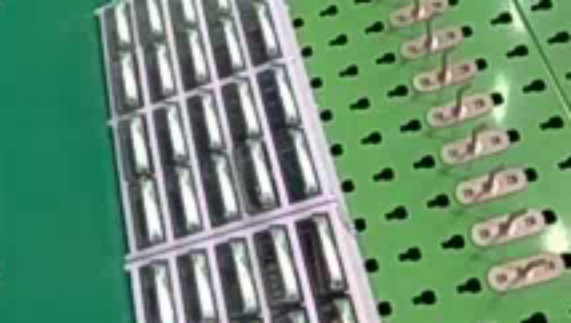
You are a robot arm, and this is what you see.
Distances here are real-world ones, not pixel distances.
How far is the spot at column 276, row 118 located from the spot at column 6, row 110? No need to be exact. -> 259 millimeters
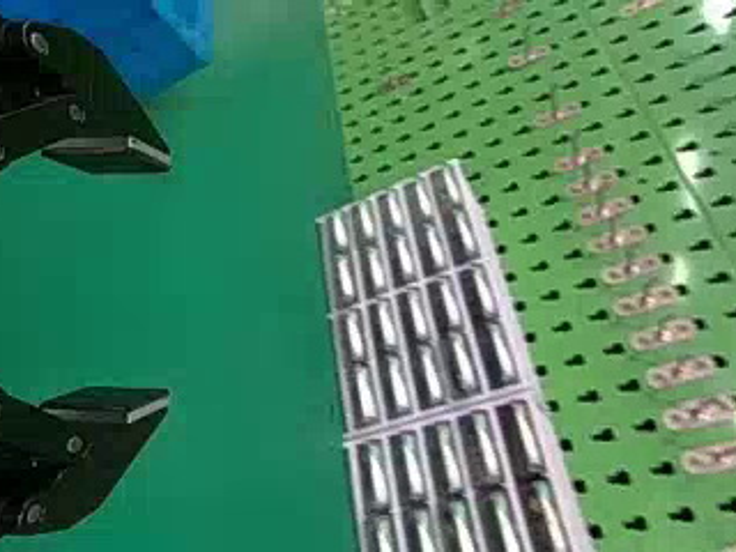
How far is the spot at column 431, row 240 located from the spot at column 633, row 325? No need to be exact. -> 286 millimeters
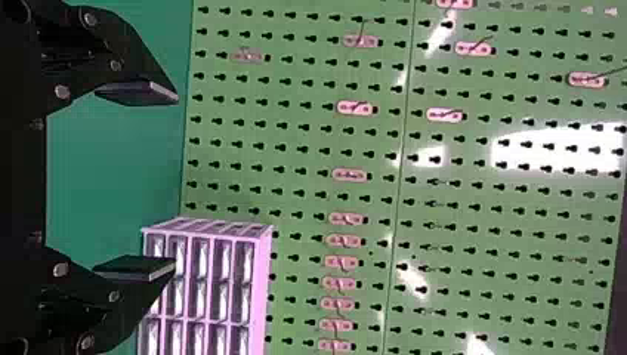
How far is the spot at column 317, row 268 located from the spot at column 127, row 213? No need to be exact. -> 406 millimeters
